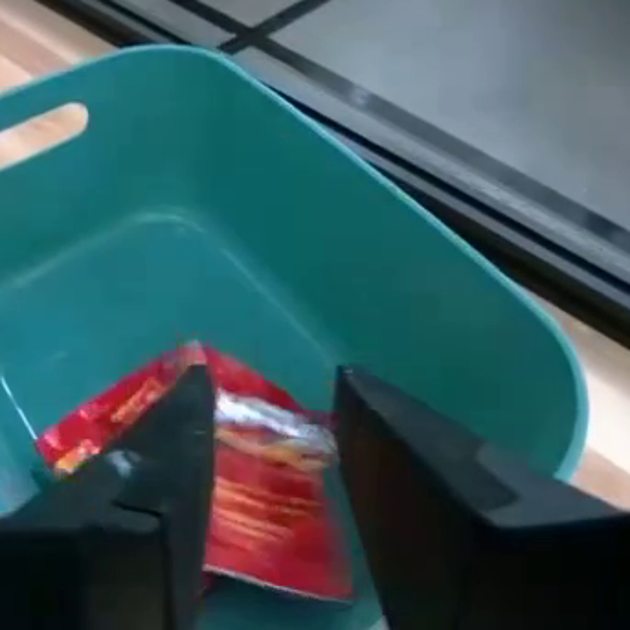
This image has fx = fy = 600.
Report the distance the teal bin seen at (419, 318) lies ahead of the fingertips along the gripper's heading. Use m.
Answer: 0.087
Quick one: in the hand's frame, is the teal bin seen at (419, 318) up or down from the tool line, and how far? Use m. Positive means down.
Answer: +0.021
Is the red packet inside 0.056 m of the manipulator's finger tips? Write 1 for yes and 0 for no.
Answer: 0
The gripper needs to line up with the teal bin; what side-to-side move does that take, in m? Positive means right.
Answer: +0.051
